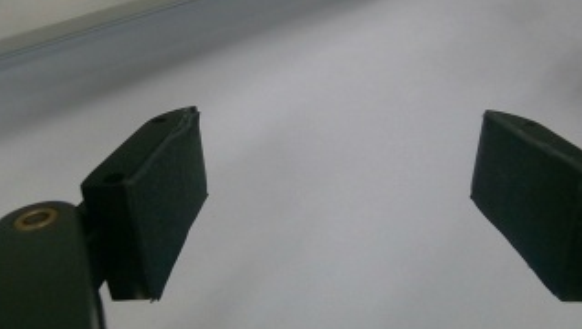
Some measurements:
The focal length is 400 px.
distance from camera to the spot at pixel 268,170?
20.6cm
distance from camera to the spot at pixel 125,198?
7.2cm
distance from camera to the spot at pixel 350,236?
20.1cm
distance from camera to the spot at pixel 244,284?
17.9cm
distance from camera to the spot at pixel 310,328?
17.6cm
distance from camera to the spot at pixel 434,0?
30.9cm
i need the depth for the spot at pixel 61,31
20.5cm
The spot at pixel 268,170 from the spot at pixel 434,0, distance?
21.3cm
